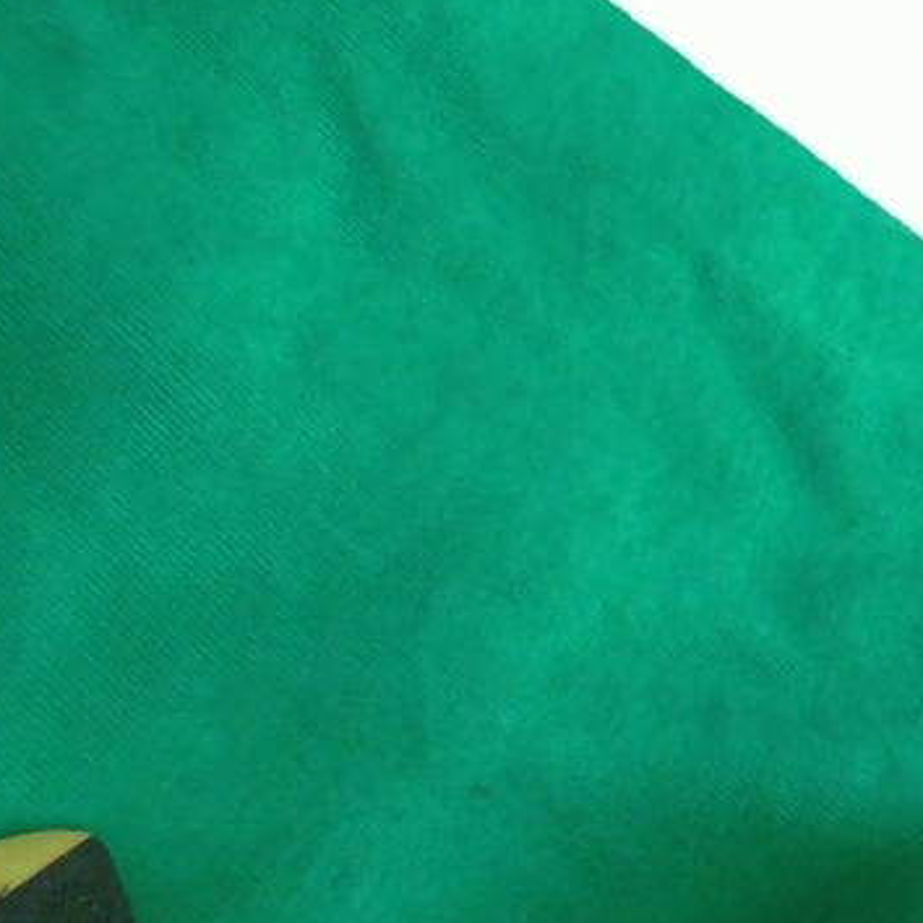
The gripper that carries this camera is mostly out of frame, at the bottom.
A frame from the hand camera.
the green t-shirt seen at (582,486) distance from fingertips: 4.2 cm
